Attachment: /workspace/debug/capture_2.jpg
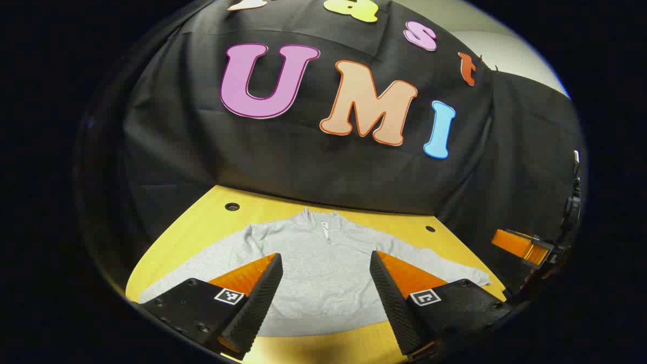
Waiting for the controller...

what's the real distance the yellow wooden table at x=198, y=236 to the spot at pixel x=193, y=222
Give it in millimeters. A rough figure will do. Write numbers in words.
Sixty-seven millimetres.

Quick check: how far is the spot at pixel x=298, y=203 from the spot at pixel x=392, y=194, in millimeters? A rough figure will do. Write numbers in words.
Three hundred ninety-three millimetres.

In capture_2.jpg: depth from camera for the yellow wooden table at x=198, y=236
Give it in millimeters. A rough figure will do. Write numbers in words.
Three hundred fifty-one millimetres.

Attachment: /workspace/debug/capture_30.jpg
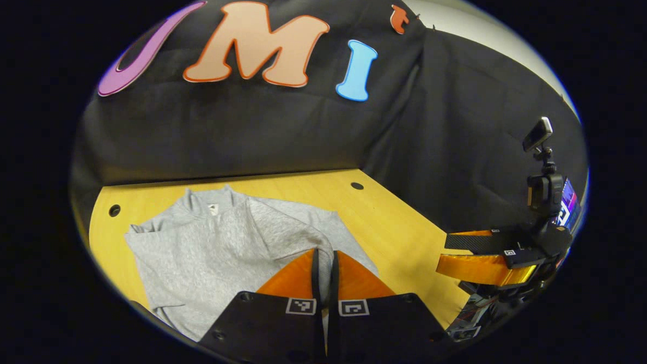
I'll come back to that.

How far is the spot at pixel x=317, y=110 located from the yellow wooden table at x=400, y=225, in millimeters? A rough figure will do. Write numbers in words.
Four hundred seventy-six millimetres.

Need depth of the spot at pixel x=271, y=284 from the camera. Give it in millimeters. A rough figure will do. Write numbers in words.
Eighty-four millimetres.

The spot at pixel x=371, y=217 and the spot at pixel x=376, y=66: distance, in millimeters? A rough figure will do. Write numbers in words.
Six hundred seventeen millimetres.

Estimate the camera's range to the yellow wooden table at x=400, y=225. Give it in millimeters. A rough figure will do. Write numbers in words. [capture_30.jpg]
Four hundred seventy millimetres.

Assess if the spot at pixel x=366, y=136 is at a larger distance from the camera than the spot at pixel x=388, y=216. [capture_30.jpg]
Yes.

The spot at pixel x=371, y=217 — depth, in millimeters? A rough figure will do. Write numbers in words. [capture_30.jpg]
Four hundred eighty-three millimetres.

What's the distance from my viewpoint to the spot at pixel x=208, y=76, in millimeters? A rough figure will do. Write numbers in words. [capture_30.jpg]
Two hundred sixty-five millimetres.

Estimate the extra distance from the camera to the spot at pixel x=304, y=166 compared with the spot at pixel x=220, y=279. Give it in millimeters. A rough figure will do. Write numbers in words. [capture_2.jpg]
Five hundred thirty-three millimetres.

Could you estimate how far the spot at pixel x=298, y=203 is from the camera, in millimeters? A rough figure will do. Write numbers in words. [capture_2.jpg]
Six hundred seventy-one millimetres.

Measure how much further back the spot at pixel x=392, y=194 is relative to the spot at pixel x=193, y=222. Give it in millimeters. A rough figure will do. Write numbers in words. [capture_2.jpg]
Three hundred sixteen millimetres.

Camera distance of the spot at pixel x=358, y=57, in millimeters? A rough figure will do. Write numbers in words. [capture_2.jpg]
Four hundred thirty-five millimetres.

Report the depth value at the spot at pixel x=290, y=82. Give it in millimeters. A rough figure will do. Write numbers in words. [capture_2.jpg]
Four hundred fifty-seven millimetres.

